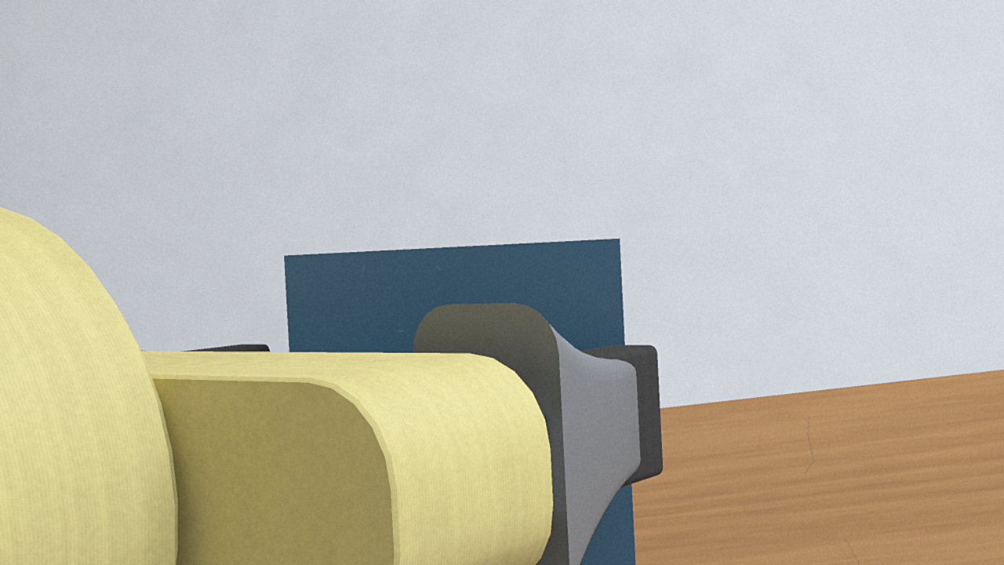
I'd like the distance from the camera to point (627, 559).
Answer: ~22.3 centimetres
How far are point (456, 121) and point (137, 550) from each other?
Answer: ~109.0 centimetres
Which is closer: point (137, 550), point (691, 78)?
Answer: Point (137, 550)
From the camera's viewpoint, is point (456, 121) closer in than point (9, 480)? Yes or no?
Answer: No
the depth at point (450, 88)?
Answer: ~123.8 centimetres
